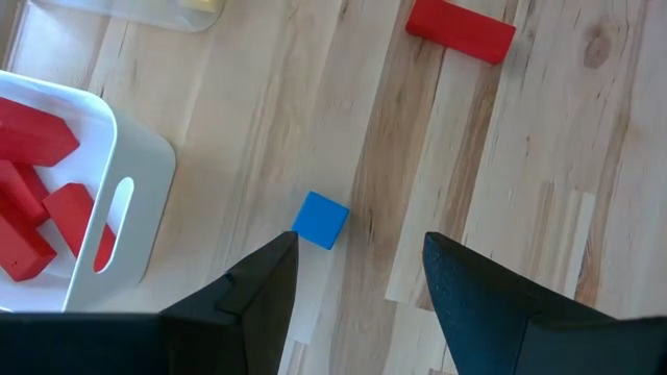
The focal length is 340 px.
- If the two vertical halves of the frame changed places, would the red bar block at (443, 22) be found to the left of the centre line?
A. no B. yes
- B
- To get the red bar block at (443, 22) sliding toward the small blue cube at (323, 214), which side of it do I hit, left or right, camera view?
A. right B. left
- A
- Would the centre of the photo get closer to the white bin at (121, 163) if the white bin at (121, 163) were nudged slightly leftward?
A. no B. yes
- A
